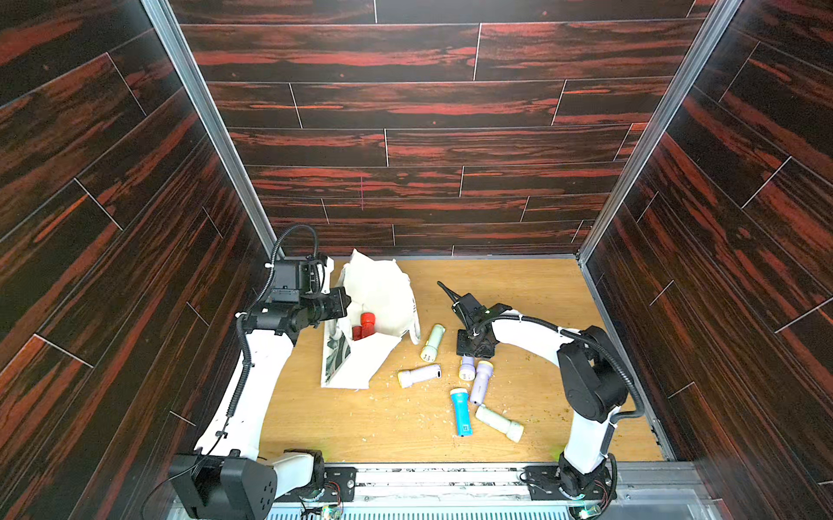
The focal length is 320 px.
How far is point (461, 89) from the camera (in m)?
0.781
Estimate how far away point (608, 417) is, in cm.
53.5
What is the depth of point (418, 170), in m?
0.953
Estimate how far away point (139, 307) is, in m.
0.636
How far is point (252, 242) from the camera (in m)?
1.082
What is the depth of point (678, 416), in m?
0.818
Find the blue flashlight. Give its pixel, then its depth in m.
(460, 397), 0.853 m
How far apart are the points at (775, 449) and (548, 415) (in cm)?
41.1
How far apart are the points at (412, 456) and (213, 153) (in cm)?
97.4
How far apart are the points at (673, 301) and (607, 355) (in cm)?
46.8
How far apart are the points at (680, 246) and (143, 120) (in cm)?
124.8
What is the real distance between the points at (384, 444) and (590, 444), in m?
0.481
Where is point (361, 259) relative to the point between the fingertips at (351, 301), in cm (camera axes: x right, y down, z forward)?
1.4, -10.8, 6.8
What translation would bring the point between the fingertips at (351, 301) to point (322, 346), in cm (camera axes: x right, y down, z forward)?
-11.2, 13.6, 14.7
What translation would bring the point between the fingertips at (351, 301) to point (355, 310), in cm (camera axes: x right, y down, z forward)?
-3.4, 3.9, 23.8
